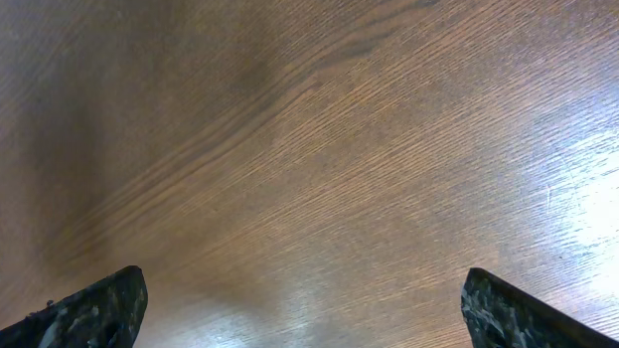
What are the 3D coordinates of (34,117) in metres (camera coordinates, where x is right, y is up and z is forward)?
(-0.302, 0.062, 0.345)

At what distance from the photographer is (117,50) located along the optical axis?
289mm

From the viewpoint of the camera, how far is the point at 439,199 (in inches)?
9.59

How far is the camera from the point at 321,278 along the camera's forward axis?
0.295 metres

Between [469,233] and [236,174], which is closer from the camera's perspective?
[469,233]

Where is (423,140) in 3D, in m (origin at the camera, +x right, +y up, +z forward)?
(0.083, 0.024, 0.235)

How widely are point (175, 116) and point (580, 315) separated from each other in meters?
0.361

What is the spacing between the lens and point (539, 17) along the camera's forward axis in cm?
19.5

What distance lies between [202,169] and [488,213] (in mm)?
241

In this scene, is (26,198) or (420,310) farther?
(26,198)

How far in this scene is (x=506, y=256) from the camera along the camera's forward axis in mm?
241

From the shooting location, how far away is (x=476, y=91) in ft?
0.709

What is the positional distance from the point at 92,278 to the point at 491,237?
1.440 feet

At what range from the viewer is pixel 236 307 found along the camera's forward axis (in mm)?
335

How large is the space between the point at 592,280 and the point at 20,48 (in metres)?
0.545

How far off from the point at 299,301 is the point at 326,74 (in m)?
0.210

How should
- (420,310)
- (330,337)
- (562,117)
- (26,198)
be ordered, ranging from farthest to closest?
(26,198)
(330,337)
(420,310)
(562,117)

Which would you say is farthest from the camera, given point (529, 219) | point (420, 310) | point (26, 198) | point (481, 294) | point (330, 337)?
point (26, 198)

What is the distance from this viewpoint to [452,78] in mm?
218

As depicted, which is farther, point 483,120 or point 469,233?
point 469,233

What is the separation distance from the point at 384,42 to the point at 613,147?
0.521 ft

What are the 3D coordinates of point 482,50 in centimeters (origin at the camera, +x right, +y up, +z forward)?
(11.2, 8.0, 20.9)

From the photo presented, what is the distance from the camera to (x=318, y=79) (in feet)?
0.801
